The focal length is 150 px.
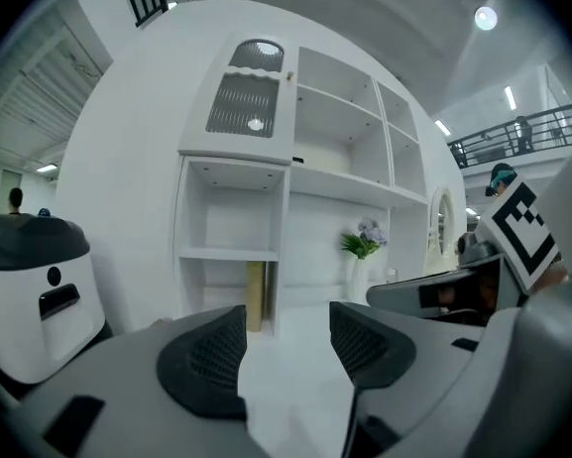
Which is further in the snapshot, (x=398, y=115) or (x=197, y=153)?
(x=398, y=115)

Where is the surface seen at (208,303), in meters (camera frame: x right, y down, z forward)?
(-0.316, 0.304, 0.529)

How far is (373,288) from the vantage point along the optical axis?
13.9 centimetres

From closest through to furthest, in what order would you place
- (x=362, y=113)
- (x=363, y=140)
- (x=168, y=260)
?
(x=168, y=260), (x=362, y=113), (x=363, y=140)

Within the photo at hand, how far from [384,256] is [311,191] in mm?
584

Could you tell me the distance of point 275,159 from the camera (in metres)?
0.368

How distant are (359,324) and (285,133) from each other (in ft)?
1.443

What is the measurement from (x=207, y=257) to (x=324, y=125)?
0.702 m

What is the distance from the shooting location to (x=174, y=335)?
1.65 inches

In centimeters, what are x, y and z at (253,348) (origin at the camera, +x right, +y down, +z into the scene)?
(-8.9, 32.5, 33.4)

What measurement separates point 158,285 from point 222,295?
298 millimetres

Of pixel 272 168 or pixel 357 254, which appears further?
pixel 357 254

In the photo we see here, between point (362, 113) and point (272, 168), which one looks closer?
point (272, 168)

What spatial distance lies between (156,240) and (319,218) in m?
0.724

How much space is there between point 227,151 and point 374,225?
0.581 metres

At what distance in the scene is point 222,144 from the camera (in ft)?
1.089

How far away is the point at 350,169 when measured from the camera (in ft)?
2.341

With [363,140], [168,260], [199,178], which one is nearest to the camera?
[168,260]

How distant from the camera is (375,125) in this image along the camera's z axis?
528 millimetres

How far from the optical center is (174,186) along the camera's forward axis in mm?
318

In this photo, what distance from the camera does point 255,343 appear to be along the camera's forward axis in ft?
1.159

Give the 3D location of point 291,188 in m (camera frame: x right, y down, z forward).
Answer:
(0.024, -0.165, 0.604)

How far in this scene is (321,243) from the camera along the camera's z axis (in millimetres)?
677
